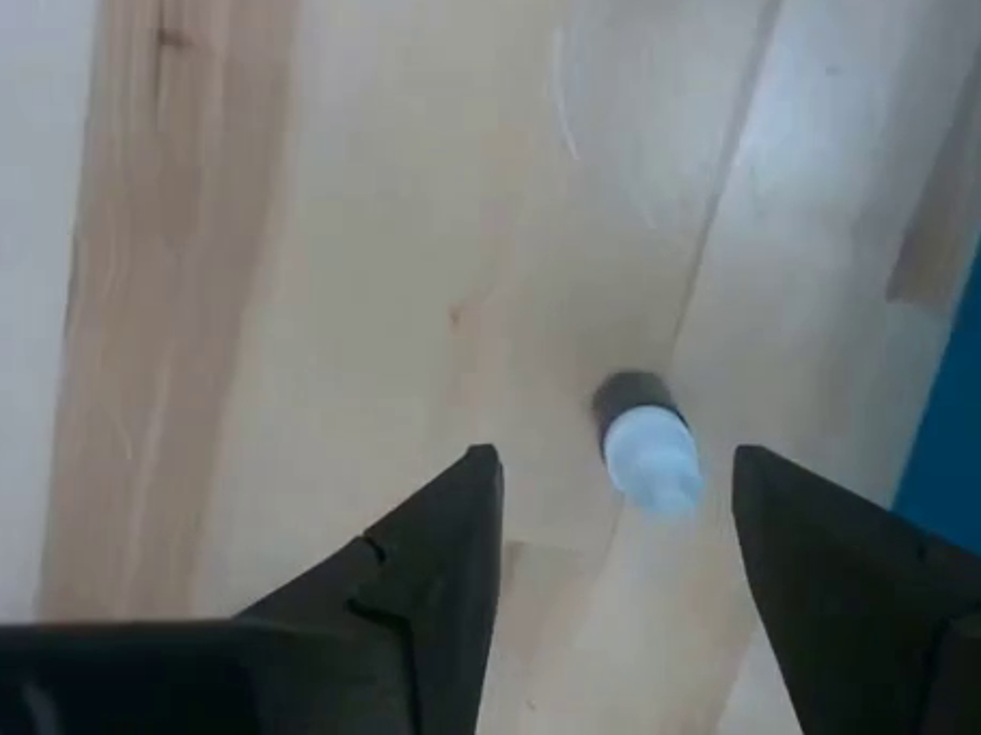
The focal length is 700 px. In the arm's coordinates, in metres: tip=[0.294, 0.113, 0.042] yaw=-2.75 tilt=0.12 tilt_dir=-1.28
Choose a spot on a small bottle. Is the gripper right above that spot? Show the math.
Small bottle: at (645, 445)
Where the gripper would land: (593, 377)
Error right in the image: about 0.007 m
Error up in the image: about -0.004 m
Image right, in the arm's axes = (cos(yaw), sin(yaw)) = (cos(-2.75), sin(-2.75)) = (-0.924, -0.382)
Image up, in the arm's axes = (-sin(yaw), cos(yaw)) = (0.382, -0.924)
Move = error right * image right + error up * image up = 0.007 * (-0.924, -0.382) + (-0.004) * (0.382, -0.924) = (-0.008, 0.001) m
Target = tip + move = (0.294, 0.113) + (-0.008, 0.001) = (0.286, 0.114) m
Length of the move = sqrt((-0.008)^2 + 0.001^2) = 0.008 m
Lined up (within 0.02 m)? 0.008 < 0.02, so yes
